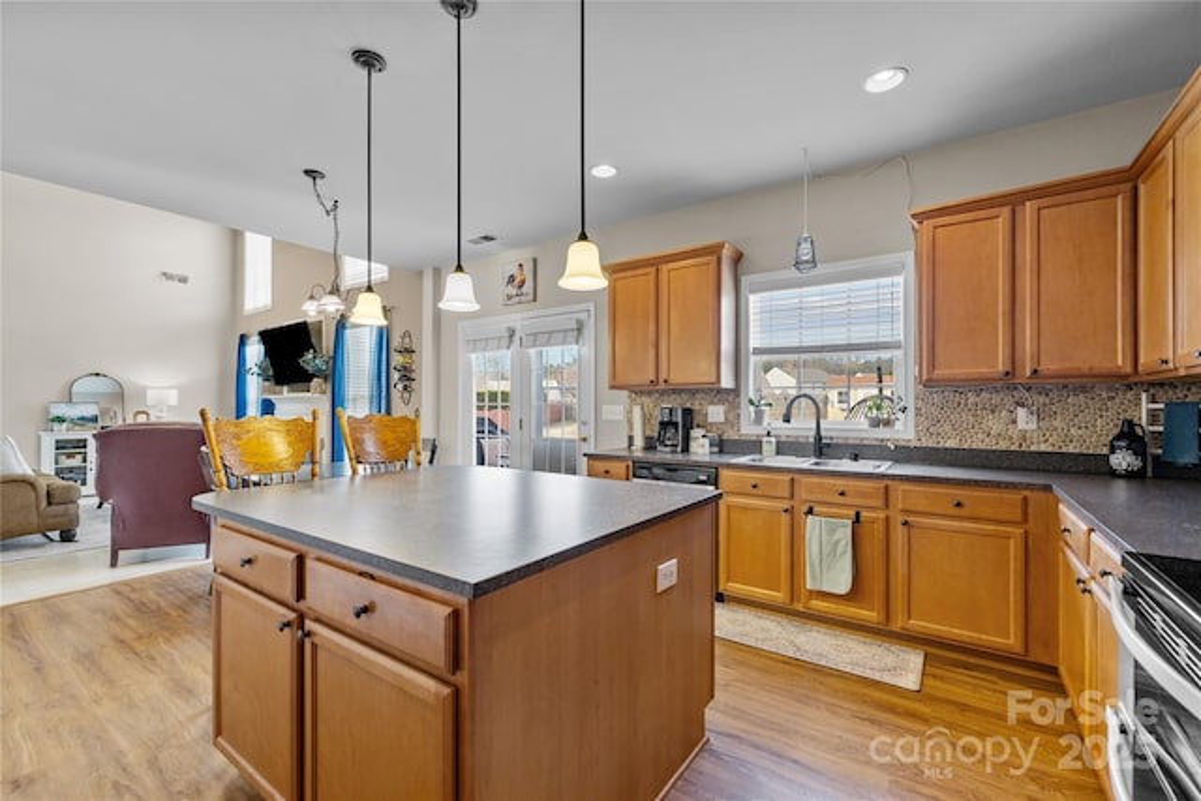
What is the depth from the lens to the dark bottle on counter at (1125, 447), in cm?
246.9
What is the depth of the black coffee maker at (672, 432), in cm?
386.7
